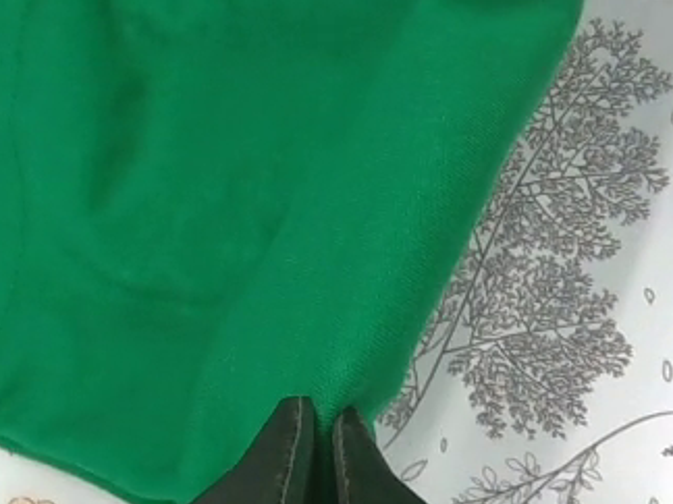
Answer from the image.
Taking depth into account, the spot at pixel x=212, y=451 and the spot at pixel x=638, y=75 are 6.2 in apart.
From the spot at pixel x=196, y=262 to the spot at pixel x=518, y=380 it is 3.8 in.
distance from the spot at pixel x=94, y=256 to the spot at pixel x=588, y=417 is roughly 5.7 in
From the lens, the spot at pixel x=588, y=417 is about 8.8 in away.
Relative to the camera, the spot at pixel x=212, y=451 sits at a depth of 8.3 in.
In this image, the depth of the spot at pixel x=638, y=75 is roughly 9.2 in.
